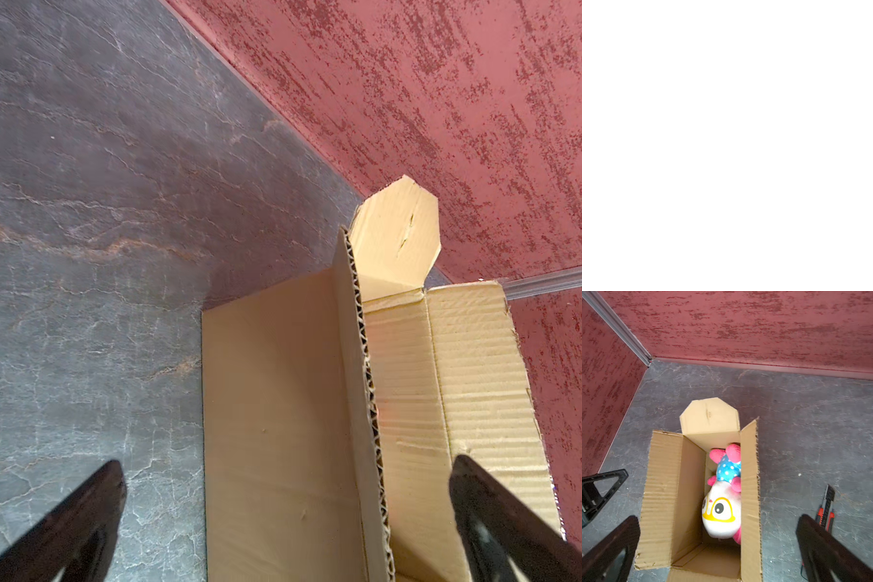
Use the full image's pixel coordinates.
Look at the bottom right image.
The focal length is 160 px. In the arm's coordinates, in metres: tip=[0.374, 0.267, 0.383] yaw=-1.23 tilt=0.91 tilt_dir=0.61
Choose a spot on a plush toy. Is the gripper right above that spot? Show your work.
Plush toy: at (719, 510)
Going straight down, the gripper lands at: (750, 513)
Gap right in the picture ~ -0.076 m
Gap up in the picture ~ 0.003 m
Picture right, in the arm's axes = (cos(yaw), sin(yaw)) = (cos(-1.23), sin(-1.23)) = (0.334, -0.942)
Picture up, in the arm's axes = (-sin(yaw), cos(yaw)) = (0.942, 0.334)
Move = gap right * picture right + gap up * picture up = -0.076 * (0.334, -0.942) + 0.003 * (0.942, 0.334) = (-0.023, 0.073) m
New position = tip + move = (0.374, 0.267) + (-0.023, 0.073) = (0.351, 0.340) m
Length of the move = sqrt((-0.023)**2 + 0.073**2) = 0.077 m
Lined up (within 0.02 m)? 0.077 >= 0.02, so no
